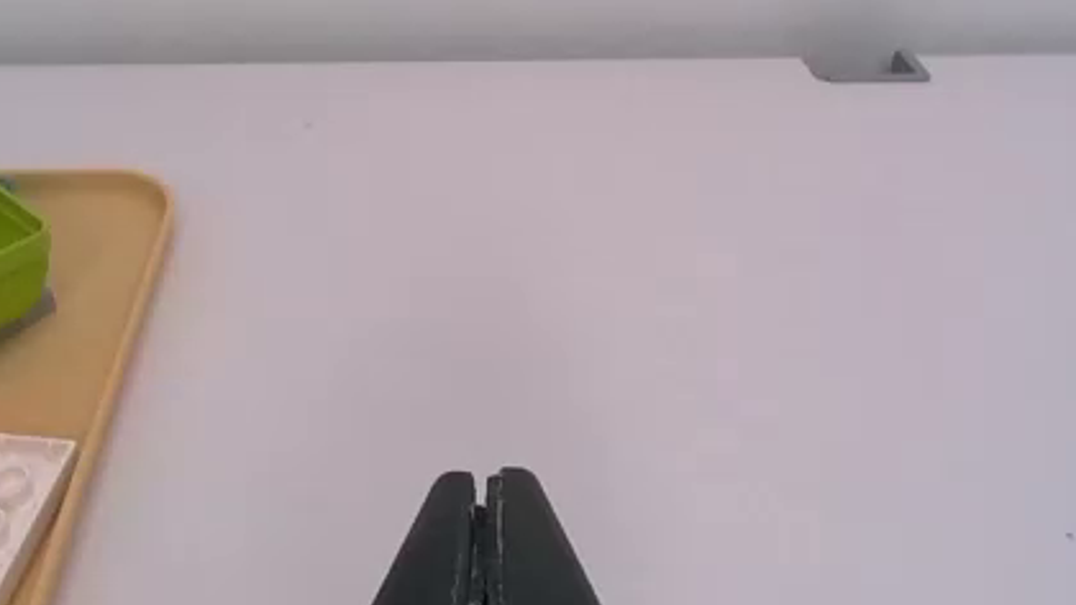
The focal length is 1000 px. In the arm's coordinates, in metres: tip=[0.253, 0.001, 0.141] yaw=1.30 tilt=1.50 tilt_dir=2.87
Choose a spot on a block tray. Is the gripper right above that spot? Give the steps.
Block tray: at (111, 283)
Spot straight below the gripper: below the picture
Error right in the picture ≈ -0.144 m
Error up in the picture ≈ 0.256 m
Picture right, in the arm's axes = (cos(yaw), sin(yaw)) = (cos(1.30), sin(1.30)) = (0.267, 0.964)
Picture up, in the arm's axes = (-sin(yaw), cos(yaw)) = (-0.964, 0.267)
Move = error right · picture right + error up · picture up = -0.144 · (0.267, 0.964) + 0.256 · (-0.964, 0.267) = (-0.285, -0.070) m
New position = tip + move = (0.253, 0.001) + (-0.285, -0.070) = (-0.032, -0.069) m
Distance to move = √((-0.285)² + (-0.070)²) = 0.293 m
Lined up (within 0.02 m)? 0.293 ≥ 0.02, so no
